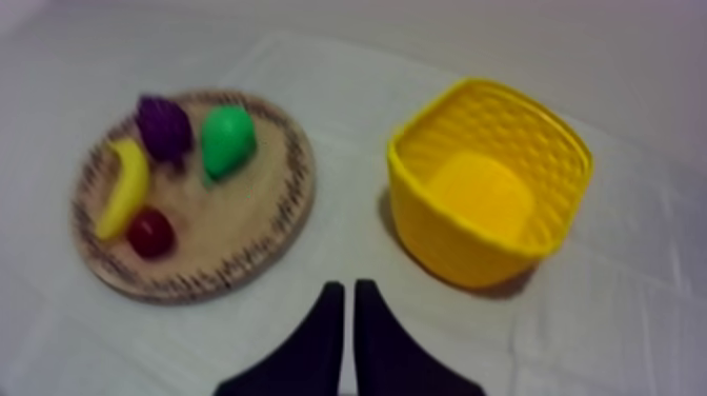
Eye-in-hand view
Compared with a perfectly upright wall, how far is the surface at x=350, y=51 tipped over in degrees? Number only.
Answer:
90
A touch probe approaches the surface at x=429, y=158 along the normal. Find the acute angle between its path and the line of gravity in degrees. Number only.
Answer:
70
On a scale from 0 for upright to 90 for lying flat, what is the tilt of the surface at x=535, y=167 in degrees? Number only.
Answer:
14
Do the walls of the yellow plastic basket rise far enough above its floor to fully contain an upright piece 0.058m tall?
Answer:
yep
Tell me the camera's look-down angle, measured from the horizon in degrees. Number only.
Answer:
53
